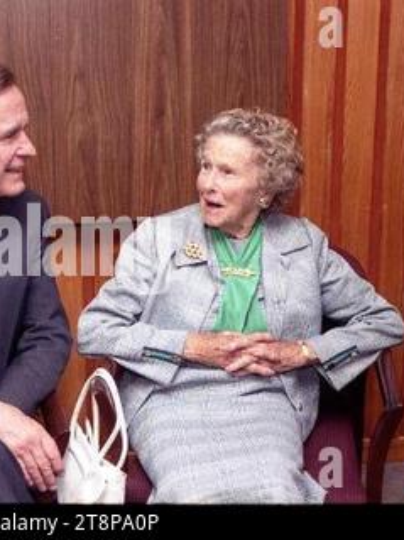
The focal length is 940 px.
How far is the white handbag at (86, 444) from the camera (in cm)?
238.1
